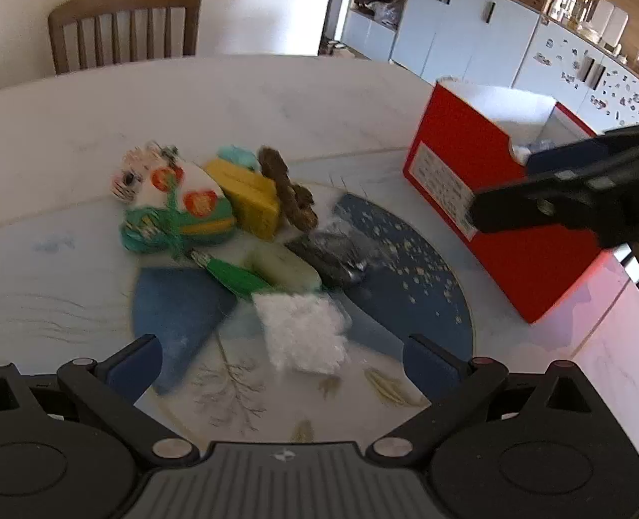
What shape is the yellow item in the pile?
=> Rectangular block
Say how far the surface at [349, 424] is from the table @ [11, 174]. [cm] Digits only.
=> 36.1
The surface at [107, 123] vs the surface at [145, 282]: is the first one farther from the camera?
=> yes
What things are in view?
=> A pile of small colourful items, a box, a table, a wooden chair, white cabinets and black gripper parts.
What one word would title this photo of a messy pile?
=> Clutter
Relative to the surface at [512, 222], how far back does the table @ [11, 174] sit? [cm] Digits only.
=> 12.3
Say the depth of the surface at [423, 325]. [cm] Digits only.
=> 26.1
